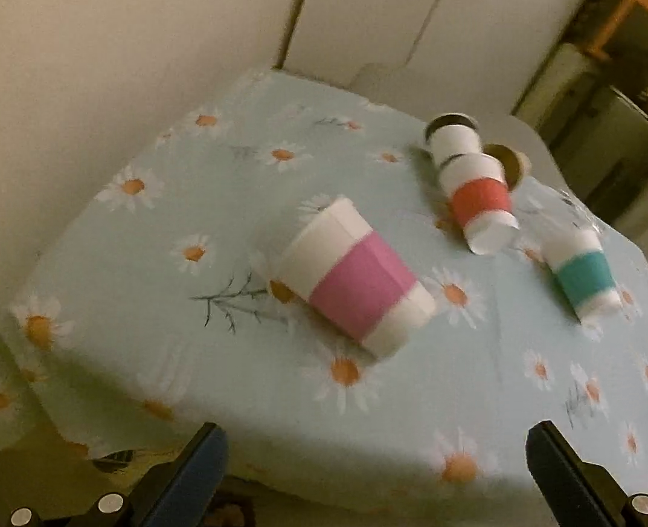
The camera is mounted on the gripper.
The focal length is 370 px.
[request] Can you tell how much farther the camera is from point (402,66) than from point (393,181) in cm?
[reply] Point (402,66) is 100.5 centimetres farther back.
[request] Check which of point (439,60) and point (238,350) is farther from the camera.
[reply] Point (439,60) is further away.
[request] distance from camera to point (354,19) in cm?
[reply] It's about 130.5 centimetres away.
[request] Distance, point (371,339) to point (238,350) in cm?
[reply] roughly 8.4 centimetres
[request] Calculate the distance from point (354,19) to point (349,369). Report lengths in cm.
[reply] approx 152.5 centimetres
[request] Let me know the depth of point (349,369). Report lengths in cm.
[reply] That's 23.8 centimetres.
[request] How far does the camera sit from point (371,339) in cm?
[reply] I'd estimate 22.4 centimetres.
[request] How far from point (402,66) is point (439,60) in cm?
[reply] 15.9 centimetres or so.
